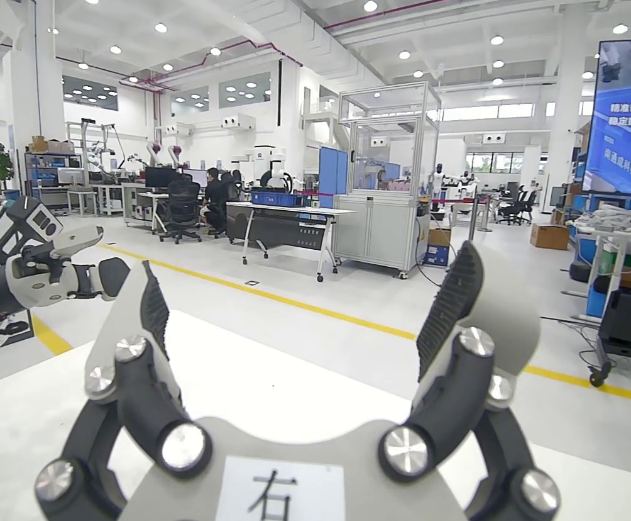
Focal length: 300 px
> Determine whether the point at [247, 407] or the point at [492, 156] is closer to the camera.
point at [247, 407]
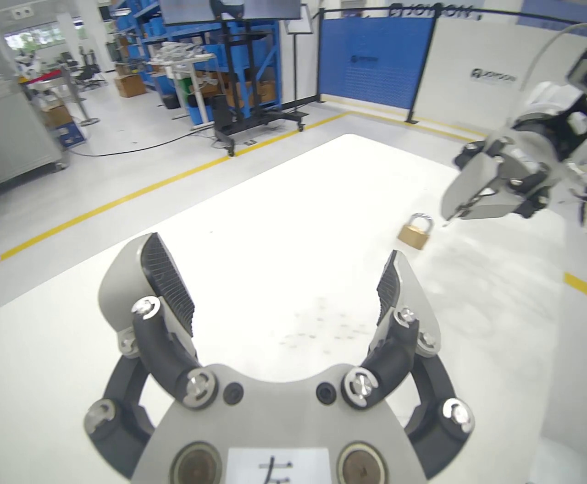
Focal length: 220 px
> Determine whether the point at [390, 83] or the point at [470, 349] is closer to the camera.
point at [470, 349]
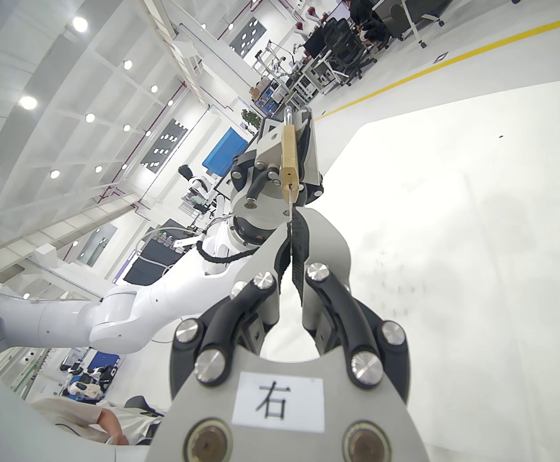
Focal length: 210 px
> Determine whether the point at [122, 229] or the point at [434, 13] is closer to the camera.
point at [434, 13]
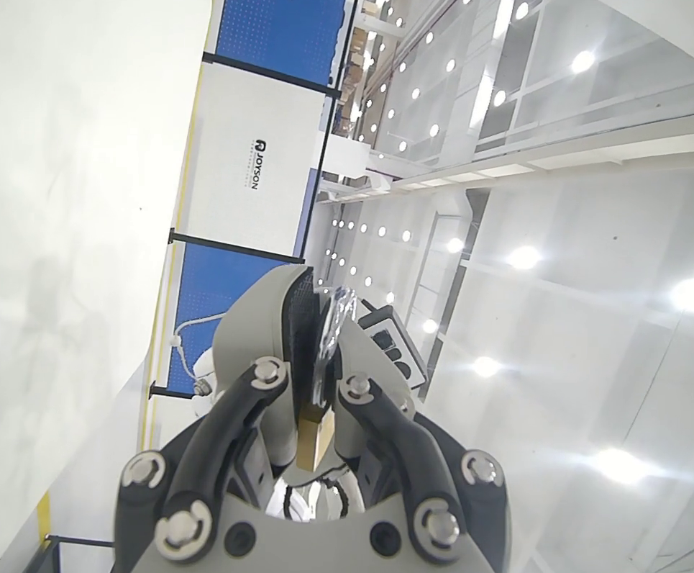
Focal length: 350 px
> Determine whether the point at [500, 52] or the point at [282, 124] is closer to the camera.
point at [282, 124]
